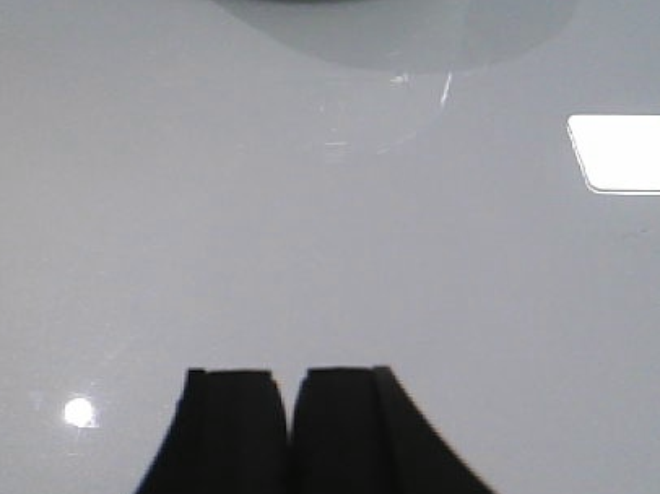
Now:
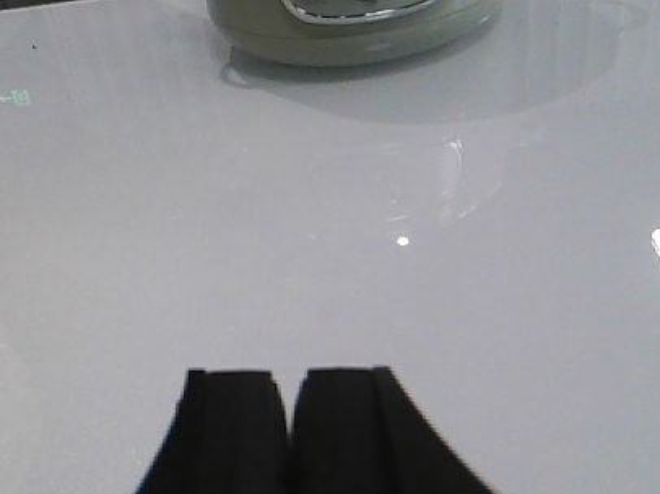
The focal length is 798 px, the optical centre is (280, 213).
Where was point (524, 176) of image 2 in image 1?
[463, 151]
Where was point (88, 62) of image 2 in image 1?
out of view
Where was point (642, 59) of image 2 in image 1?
[596, 23]
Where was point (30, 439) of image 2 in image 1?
out of view
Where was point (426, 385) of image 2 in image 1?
hidden
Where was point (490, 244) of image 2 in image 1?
[421, 227]
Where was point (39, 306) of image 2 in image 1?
out of view
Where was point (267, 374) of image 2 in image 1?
on the gripper
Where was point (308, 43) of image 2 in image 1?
out of view
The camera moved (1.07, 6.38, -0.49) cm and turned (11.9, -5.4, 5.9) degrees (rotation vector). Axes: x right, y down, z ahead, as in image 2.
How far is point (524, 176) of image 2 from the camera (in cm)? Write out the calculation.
Same point in image 1: (463, 151)
Lens distortion: small
Without the rotation = (463, 151) rotated by (-11.9, 5.4, -5.9) degrees = (546, 295)
Disparity in y = 295 - 176 = 119 px
Pixels from centre = 295 - 213 = 82 px
Depth = (focal length · move down - pixels from centre · move ahead) / disparity = (798 · 6.38 - 82 · (-0.49)) / 119 = (5091.24 - (-40.18)) / 119 = 5131.42 / 119 = 43.1 cm
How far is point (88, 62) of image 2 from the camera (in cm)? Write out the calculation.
Same point in image 1: out of view, so can't triangulate
Depth ≈ 69.3 cm
